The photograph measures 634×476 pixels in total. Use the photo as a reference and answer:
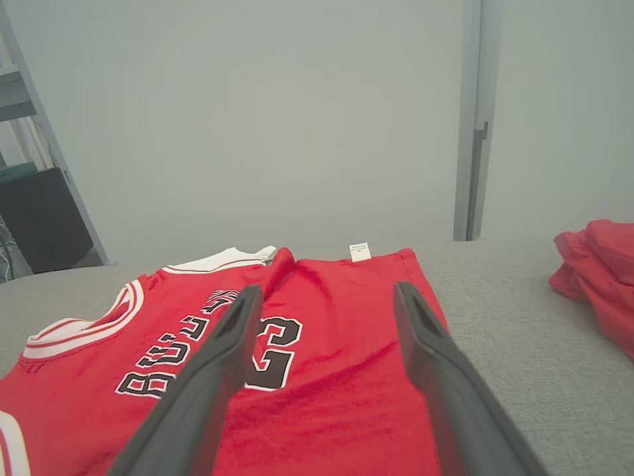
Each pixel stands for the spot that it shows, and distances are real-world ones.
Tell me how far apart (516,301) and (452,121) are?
48.0 cm

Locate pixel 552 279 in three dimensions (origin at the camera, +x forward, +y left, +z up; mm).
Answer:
(327, -244, -43)

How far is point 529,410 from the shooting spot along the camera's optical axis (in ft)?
0.677

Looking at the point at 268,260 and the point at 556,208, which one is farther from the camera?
the point at 556,208

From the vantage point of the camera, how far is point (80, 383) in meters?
0.272

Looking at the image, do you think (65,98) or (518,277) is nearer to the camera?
(518,277)

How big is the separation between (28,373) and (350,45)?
27.70 inches

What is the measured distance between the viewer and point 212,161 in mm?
788

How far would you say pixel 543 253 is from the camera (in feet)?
1.364

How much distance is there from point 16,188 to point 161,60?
3.893 ft

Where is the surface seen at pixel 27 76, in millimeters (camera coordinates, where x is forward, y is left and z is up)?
(769, 668, 373)

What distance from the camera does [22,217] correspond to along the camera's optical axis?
4.606 ft

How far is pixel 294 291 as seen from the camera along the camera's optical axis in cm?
37.5

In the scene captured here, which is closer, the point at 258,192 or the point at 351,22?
the point at 351,22

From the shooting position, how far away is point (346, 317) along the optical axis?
1.019 ft

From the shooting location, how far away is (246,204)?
0.818m

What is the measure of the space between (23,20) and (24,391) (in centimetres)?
84.3
